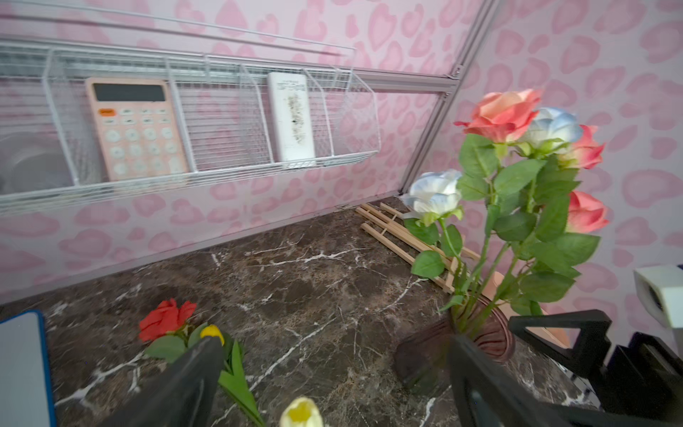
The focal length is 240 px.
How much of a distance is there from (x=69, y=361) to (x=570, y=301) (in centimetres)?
104.2

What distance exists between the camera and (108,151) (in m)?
0.302

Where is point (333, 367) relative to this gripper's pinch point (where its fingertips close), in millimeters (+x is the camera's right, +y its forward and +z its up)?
(-1, 366, -229)

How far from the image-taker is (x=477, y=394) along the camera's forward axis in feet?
0.265

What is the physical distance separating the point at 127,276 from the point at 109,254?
2.50 inches

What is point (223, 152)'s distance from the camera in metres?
0.500

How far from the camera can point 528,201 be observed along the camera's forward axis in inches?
12.26

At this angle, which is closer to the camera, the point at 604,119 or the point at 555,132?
the point at 555,132

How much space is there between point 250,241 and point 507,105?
22.50 inches

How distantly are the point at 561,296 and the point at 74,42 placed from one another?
0.697 m

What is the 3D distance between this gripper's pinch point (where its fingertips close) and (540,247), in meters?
0.345

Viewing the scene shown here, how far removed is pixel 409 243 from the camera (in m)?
0.721

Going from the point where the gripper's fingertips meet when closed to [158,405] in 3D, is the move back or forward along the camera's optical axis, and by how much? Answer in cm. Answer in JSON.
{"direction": "back", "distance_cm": 3.4}

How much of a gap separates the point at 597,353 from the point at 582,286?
47.9 cm

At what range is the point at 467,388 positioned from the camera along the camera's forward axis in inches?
3.41

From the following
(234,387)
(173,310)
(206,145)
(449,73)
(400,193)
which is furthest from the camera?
(400,193)

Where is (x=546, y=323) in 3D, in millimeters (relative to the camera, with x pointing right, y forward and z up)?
(218, 243, -106)

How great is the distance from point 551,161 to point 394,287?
408mm

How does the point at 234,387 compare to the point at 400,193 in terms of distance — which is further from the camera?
the point at 400,193

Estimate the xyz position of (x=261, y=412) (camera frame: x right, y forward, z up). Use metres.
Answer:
(-0.119, 0.395, -0.309)

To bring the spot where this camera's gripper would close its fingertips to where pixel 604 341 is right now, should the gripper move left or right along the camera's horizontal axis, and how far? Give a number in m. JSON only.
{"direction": "right", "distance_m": 0.258}

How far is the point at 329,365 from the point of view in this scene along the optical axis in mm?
462

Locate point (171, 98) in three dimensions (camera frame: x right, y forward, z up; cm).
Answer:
(-23.0, 33.8, 15.2)

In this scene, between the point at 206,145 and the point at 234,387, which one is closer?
the point at 234,387

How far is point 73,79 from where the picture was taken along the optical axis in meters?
0.293

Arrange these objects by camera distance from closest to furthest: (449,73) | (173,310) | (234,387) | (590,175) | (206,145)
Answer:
1. (234,387)
2. (173,310)
3. (206,145)
4. (590,175)
5. (449,73)

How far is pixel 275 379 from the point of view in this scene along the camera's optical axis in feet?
1.413
